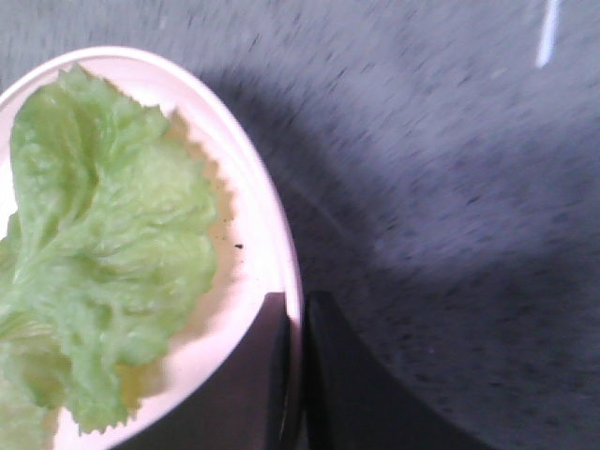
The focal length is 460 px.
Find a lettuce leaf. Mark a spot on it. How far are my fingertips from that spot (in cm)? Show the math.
Where the fingertips would meet: pixel (299, 328), depth ≈ 12.0 cm
Lettuce leaf: pixel (109, 262), depth ≈ 15.7 cm
Forward = object depth − fingertip depth = 15.7 − 12.0 = 3.7 cm
Right of the fingertips ≈ -6.4 cm
Down from the fingertips ≈ -1.3 cm
Distance = √(forward² + right² + down²) = √(3.7² + (-6.4)² + (-1.3)²) = 7.5 cm
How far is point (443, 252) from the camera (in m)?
0.167
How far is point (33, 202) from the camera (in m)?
0.169
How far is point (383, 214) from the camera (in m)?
0.177
